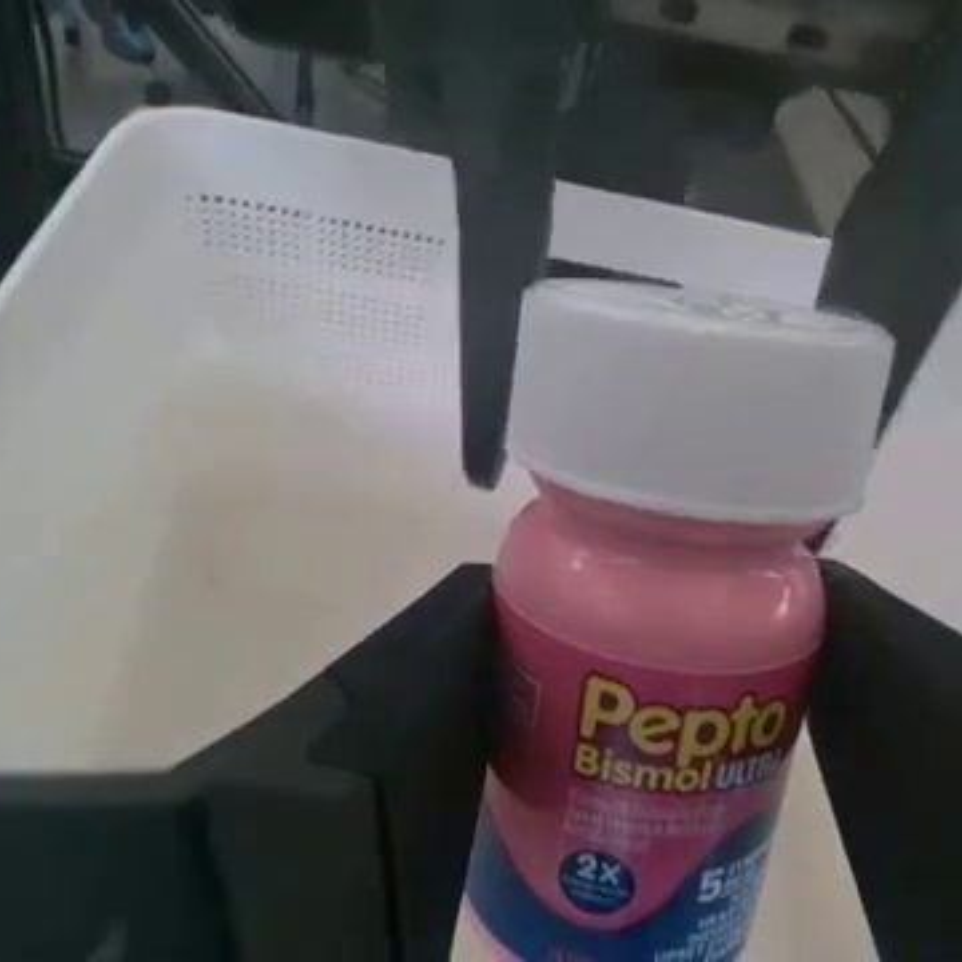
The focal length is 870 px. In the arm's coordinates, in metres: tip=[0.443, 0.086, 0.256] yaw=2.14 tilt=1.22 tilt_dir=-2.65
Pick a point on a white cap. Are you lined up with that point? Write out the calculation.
White cap: pixel (696, 410)
Spot straight below the gripper: (639, 628)
Gap right in the picture ≈ -0.005 m, after correcting for the viewing angle (in raw pixels, the point is right of the landing spot)
Gap up in the picture ≈ -0.005 m, after correcting for the viewing angle (in raw pixels, the point is above the landing spot)
Picture right, in the arm's axes = (cos(yaw), sin(yaw)) = (cos(2.14), sin(2.14)) = (-0.539, 0.842)
Picture up, in the arm's axes = (-sin(yaw), cos(yaw)) = (-0.842, -0.539)
Move = gap right × picture right + gap up × picture up = -0.005 × (-0.539, 0.842) + (-0.005) × (-0.842, -0.539) = (0.007, -0.002) m
New position = tip + move = (0.443, 0.086) + (0.007, -0.002) = (0.450, 0.084) m
Length of the move = √(0.007² + (-0.002)²) = 0.007 m
Lined up (within 0.02 m)? 0.007 < 0.02, so yes
